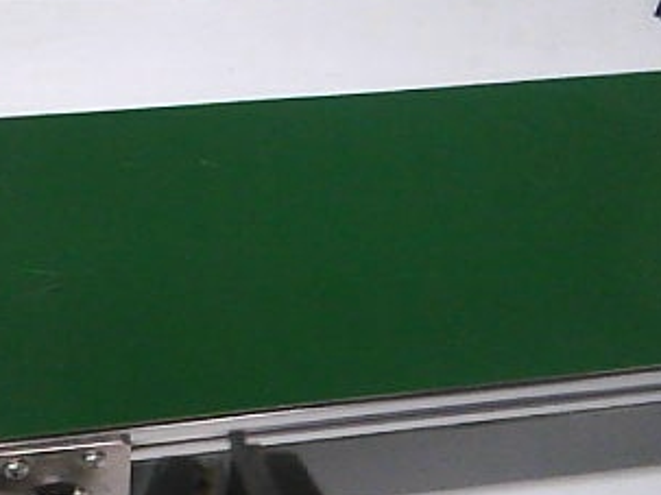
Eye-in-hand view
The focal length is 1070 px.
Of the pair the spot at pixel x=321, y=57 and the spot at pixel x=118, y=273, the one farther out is the spot at pixel x=321, y=57.
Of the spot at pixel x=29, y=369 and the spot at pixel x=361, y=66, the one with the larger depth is the spot at pixel x=361, y=66.
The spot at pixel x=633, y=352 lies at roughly 0.389 meters from the camera.
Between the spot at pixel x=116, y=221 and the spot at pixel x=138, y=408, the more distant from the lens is the spot at pixel x=116, y=221.
